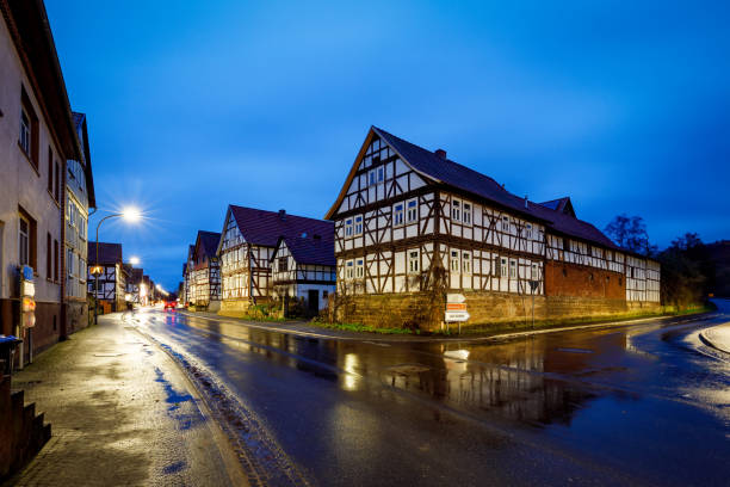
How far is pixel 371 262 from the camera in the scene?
2767 cm

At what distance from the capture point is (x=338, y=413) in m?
6.82

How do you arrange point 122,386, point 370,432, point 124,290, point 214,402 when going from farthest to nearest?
1. point 124,290
2. point 122,386
3. point 214,402
4. point 370,432

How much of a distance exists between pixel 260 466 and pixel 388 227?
73.5 feet

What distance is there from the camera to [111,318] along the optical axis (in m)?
41.6

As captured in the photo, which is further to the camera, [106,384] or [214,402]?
[106,384]

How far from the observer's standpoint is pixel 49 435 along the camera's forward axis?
17.7 ft

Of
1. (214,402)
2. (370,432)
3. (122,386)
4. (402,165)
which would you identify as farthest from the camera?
(402,165)

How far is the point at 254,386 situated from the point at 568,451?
631 cm

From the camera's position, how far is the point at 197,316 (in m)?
44.7

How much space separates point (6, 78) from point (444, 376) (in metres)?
12.6

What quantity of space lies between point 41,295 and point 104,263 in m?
56.4

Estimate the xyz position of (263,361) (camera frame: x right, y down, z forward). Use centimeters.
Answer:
(-315, 363, 1265)

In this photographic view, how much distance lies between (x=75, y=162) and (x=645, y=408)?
27637 mm

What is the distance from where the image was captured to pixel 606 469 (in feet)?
15.3

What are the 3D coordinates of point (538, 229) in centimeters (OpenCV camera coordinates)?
(1356, -107, 3197)

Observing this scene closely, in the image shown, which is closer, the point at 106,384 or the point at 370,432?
the point at 370,432

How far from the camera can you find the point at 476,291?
25.2 m

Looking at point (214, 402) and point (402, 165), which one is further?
point (402, 165)

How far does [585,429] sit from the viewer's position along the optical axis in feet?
19.9

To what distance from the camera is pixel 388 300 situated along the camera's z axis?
83.7 feet

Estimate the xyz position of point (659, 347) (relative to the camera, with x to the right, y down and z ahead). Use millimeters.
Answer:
(11404, 4048, 15867)

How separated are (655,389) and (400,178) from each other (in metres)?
19.2
